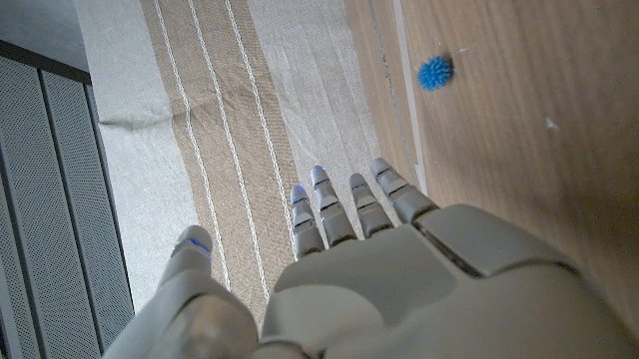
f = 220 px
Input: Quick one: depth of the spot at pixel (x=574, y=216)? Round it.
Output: 0.09 m
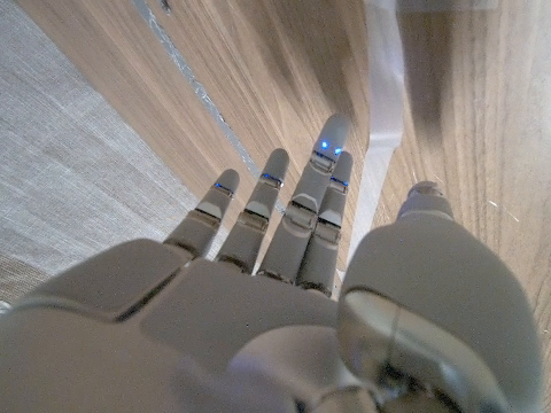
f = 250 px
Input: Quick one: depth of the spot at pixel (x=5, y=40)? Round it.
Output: 0.38 m
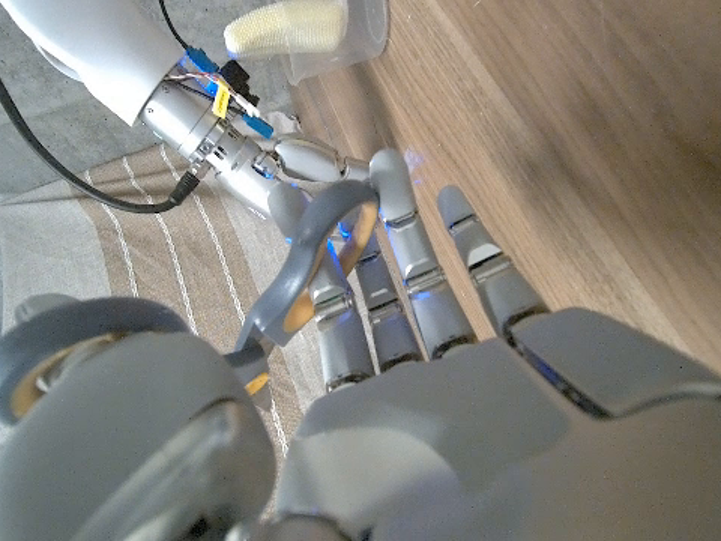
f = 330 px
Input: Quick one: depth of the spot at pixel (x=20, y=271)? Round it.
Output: 0.83 m
